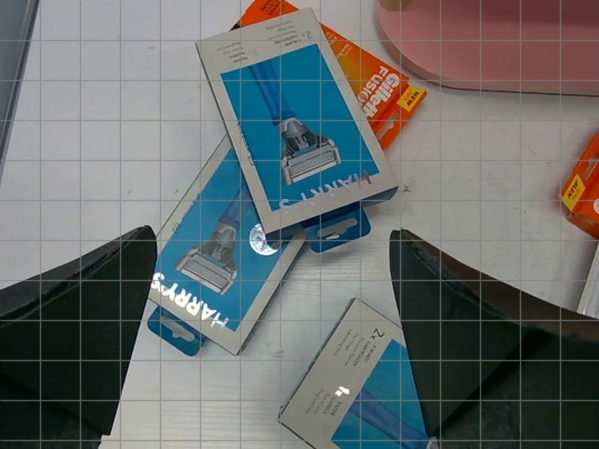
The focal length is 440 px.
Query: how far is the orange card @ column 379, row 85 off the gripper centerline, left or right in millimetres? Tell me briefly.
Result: Roughly 86 millimeters right for the orange card @ column 379, row 85.
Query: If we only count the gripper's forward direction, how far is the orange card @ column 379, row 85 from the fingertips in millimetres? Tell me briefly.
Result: Roughly 256 millimeters ahead of the tips.
